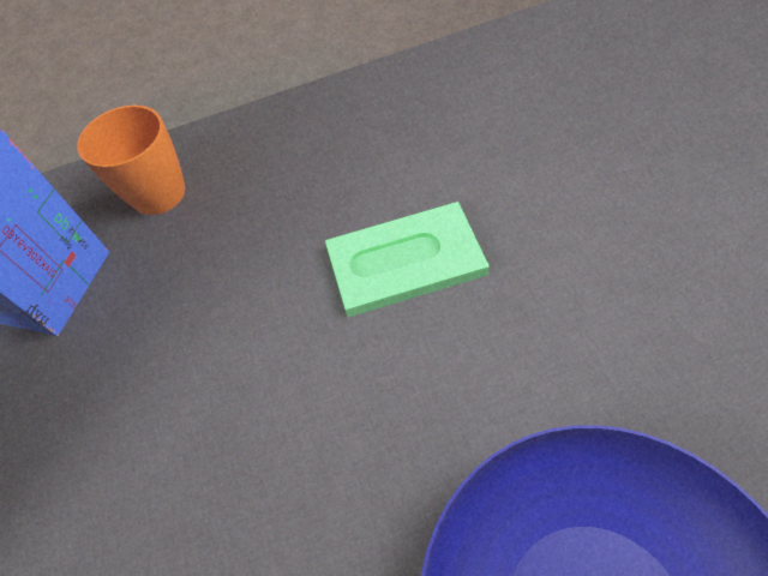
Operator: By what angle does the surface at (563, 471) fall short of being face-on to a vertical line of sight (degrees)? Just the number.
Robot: 38
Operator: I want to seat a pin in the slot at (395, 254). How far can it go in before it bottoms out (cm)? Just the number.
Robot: 0.4
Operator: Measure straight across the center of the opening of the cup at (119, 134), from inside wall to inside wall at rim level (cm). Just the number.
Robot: 4.5
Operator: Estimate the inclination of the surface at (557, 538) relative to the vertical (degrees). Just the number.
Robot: 89
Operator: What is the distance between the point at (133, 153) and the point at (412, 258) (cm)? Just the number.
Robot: 18.6
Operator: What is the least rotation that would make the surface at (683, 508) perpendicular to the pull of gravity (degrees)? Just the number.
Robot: 37
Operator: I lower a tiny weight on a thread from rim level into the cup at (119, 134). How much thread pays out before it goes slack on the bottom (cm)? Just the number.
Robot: 4.7
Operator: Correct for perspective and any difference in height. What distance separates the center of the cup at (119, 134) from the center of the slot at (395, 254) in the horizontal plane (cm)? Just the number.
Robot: 16.1
